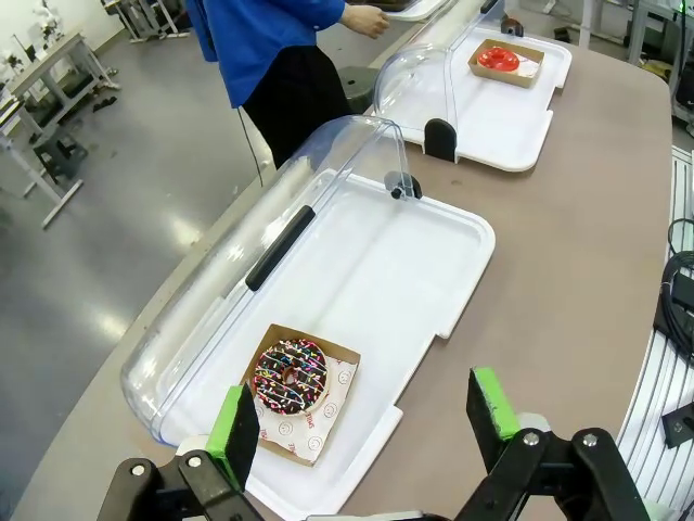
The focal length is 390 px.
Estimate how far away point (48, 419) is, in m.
1.515
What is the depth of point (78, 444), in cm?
140.0
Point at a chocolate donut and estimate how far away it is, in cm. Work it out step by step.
Pixel: (290, 377)
Edge pixels: (290, 341), (290, 414)
Size in the image = 414 − 341 = 73 px
Real size ≈ 8.8 cm
Depth = focal length × real size / size in the image = 390 × 8.8 / 73 = 47.0 cm
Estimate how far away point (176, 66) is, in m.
3.195
